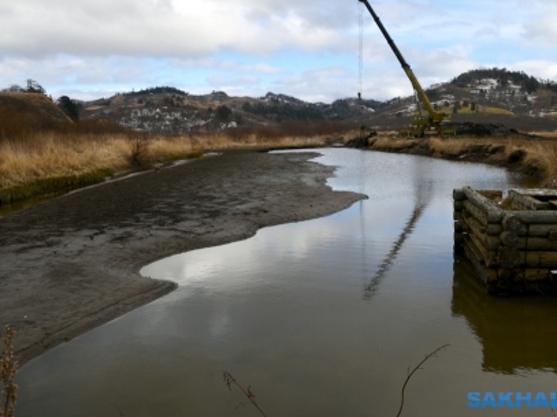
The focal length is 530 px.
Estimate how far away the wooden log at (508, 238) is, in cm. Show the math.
Endpoints: (499, 238), (518, 238)
Physical size: about 24.7 cm
Apparent size = 518 - 499 = 19 px
Distance from the camera = focal length * physical size / apparent size = 530 * 24.7 / 19 = 689.0 cm
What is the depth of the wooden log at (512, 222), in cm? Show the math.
Endpoints: (501, 224), (523, 224)
Physical size: about 27.5 cm
Apparent size = 523 - 501 = 22 px
Distance from the camera = focal length * physical size / apparent size = 530 * 27.5 / 22 = 662.5 cm
